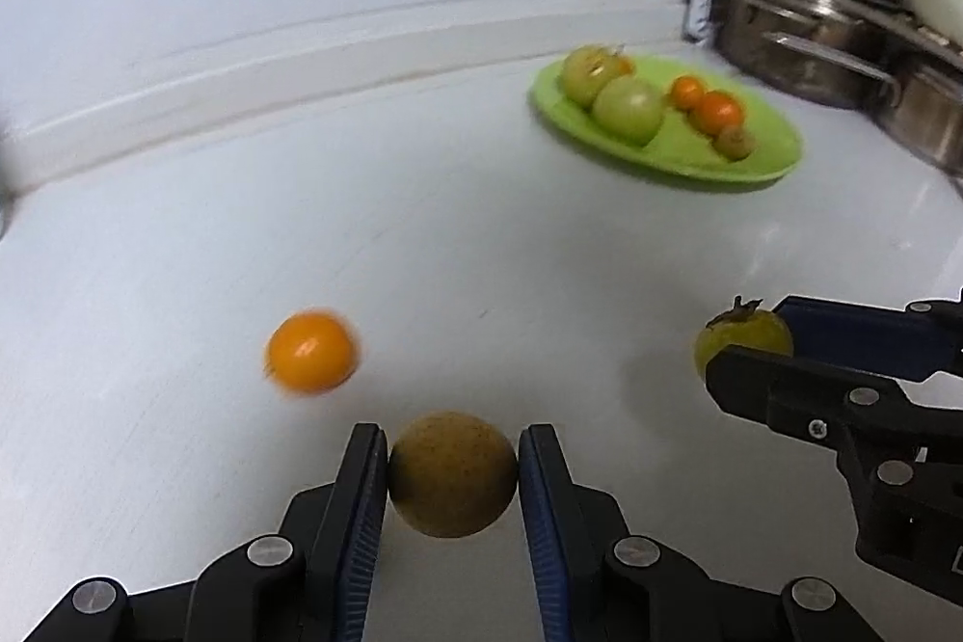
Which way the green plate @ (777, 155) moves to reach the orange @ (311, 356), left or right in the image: left.
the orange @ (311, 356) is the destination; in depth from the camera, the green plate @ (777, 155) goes closer
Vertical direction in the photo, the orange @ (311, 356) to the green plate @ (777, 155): up.
